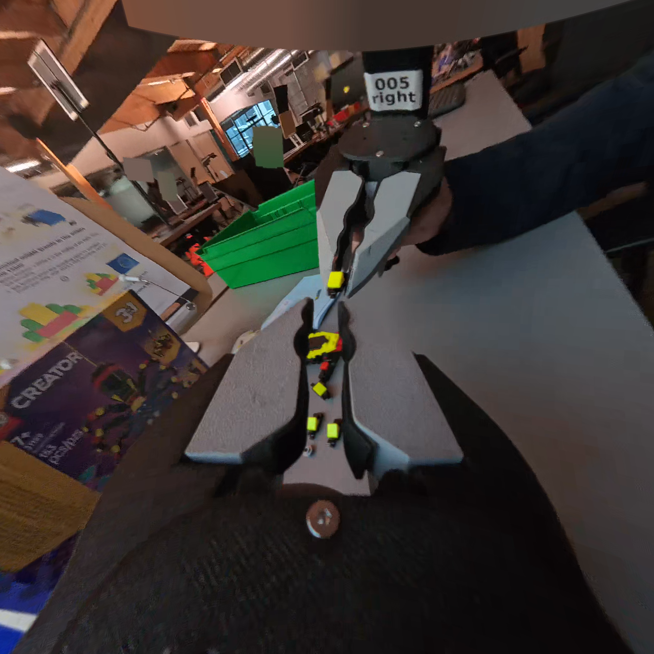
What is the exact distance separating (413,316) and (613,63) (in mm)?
1130

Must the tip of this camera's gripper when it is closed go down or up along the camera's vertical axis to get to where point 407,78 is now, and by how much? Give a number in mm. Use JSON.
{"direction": "up", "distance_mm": 154}

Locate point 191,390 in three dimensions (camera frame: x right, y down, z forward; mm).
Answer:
(-40, 19, 81)

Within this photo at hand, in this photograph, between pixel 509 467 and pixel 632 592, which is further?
pixel 632 592

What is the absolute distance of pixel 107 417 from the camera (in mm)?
232

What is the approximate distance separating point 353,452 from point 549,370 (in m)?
0.170

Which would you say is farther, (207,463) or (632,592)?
(632,592)

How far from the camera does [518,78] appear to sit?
93.50 inches

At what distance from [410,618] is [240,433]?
0.047m

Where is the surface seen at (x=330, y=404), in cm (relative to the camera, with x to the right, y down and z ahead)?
(0.3, 6.6, 23.4)

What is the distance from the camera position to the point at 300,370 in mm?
88

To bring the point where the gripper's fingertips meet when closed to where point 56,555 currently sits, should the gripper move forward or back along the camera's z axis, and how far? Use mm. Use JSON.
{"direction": "forward", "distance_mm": 38}

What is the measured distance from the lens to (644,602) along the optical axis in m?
0.100

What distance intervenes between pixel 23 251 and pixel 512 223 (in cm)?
53.7

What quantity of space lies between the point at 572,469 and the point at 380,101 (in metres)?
0.265

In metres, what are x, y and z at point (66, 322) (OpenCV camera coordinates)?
(-0.291, -0.006, 0.306)

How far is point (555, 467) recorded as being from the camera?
0.139m

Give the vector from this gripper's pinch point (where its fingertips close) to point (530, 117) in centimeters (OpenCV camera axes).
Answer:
(54.6, -54.6, 58.4)

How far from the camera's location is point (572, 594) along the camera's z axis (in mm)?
44

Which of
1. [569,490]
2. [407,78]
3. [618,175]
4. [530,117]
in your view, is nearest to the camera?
[569,490]

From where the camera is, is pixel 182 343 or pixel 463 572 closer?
pixel 463 572

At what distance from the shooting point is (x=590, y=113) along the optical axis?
0.814ft

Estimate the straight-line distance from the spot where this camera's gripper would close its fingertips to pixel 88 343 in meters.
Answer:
0.217

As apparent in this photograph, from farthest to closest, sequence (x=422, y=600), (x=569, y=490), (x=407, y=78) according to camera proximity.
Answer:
1. (x=407, y=78)
2. (x=569, y=490)
3. (x=422, y=600)

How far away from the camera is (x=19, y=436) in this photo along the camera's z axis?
18.6 cm

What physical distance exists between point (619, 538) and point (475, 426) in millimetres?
112

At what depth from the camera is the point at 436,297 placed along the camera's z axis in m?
0.279
